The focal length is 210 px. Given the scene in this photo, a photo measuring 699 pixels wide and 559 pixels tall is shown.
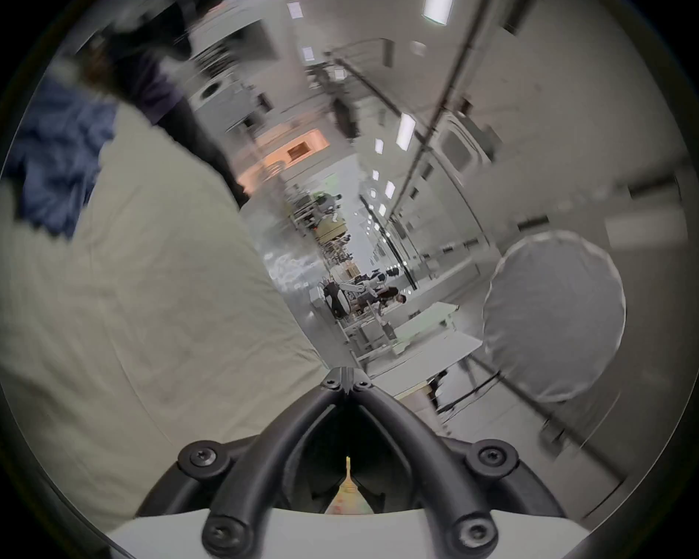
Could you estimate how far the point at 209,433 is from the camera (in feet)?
0.846

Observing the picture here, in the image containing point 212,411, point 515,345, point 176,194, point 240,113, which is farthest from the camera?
point 240,113

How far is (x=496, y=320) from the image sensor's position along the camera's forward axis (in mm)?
979

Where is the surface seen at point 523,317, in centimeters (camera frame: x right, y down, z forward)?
(90.8, 19.6, 84.4)

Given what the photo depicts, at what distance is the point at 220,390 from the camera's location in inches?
13.82

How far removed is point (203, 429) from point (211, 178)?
3.046 feet

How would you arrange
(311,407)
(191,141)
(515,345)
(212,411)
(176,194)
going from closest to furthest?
1. (311,407)
2. (212,411)
3. (176,194)
4. (191,141)
5. (515,345)

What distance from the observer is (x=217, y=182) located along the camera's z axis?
30.69 inches

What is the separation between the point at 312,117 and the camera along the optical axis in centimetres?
535.5

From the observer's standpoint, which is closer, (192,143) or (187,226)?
(187,226)

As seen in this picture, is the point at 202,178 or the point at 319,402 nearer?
the point at 319,402

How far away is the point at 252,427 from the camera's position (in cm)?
37.5

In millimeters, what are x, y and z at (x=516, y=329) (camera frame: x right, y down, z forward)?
(880, 264, 863)

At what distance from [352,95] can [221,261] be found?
707.7 cm

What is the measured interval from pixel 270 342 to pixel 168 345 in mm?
423

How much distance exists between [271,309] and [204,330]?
444 mm

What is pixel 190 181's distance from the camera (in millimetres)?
551

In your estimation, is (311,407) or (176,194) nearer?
(311,407)

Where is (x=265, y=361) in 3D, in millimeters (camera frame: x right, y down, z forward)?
(-263, 254, 590)

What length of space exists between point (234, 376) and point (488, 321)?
122.9 cm

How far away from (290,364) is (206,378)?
44.2 cm

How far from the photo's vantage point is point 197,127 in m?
0.593

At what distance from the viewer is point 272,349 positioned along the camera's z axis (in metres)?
0.681
